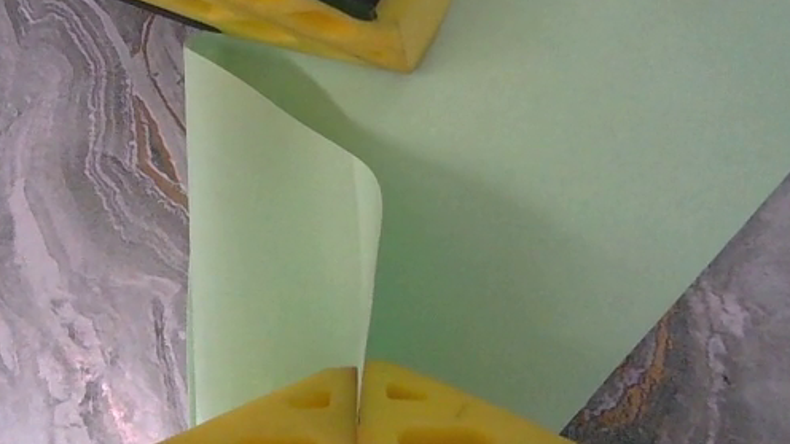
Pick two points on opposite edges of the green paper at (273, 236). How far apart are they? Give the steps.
Actual size ≈ 3.6 cm
Edges: (192, 237), (379, 236)
Apparent size = √((379 − 192)² + (237 − 236)²) = 187 px
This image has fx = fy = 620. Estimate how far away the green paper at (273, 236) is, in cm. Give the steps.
Distance from the camera = focal length × actual size / apparent size = 620 × 3.6 / 187 = 11.9 cm
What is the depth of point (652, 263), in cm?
10.3
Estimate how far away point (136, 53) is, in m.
0.14
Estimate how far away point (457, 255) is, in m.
0.11
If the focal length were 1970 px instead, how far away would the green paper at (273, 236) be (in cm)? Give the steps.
Distance from the camera = focal length × actual size / apparent size = 1970 × 3.6 / 187 = 37.9 cm
